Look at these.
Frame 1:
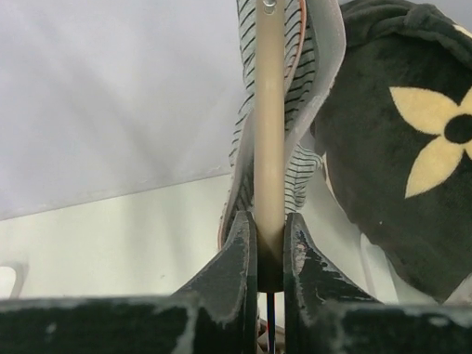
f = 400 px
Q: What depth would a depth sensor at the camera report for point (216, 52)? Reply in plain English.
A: Roughly 20.0 inches from the viewpoint.
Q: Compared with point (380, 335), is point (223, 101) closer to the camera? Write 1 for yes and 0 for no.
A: 0
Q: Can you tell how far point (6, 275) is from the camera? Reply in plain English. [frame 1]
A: It's roughly 22.5 inches from the lens.
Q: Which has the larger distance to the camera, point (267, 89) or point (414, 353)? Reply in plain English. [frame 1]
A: I think point (267, 89).
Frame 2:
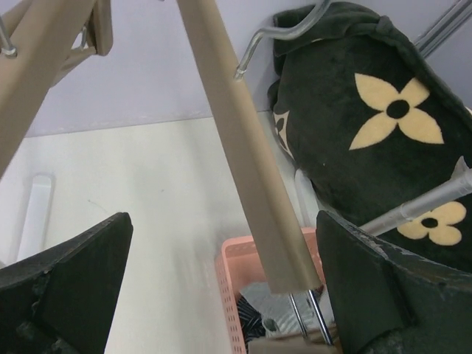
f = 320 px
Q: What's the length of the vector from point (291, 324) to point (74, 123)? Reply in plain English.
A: 20.2 inches or so.
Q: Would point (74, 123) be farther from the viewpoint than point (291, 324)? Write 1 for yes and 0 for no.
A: 1
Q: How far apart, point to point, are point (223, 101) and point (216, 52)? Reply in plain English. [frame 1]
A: Straight line: 3.2 inches.
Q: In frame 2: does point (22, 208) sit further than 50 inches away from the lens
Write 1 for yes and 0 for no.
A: 0
